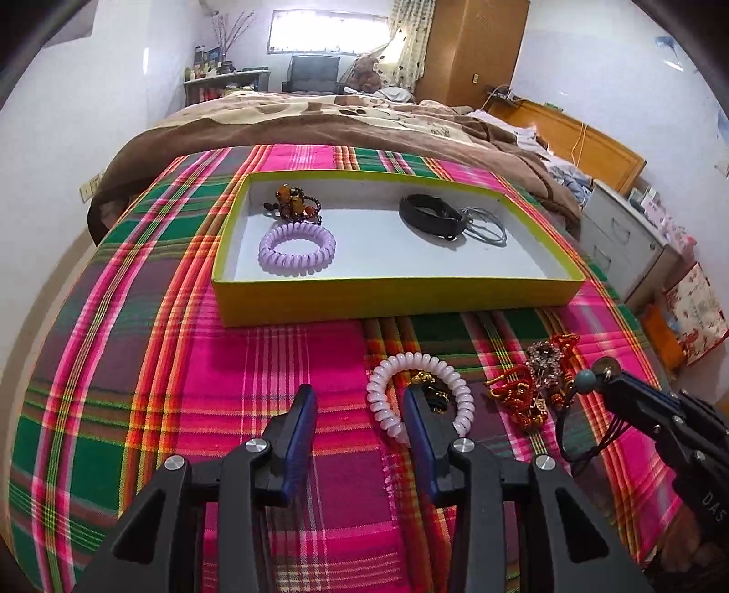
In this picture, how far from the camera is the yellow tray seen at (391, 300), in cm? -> 15.4 cm.
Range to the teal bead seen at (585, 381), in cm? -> The teal bead seen at (585, 381) sits about 10.4 cm away.
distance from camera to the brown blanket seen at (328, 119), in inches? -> Estimated at 28.5 in.
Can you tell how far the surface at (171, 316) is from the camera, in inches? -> It's roughly 5.6 in from the lens.
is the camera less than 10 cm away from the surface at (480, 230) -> No.
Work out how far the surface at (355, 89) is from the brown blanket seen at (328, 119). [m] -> It comes to 1.950 m.
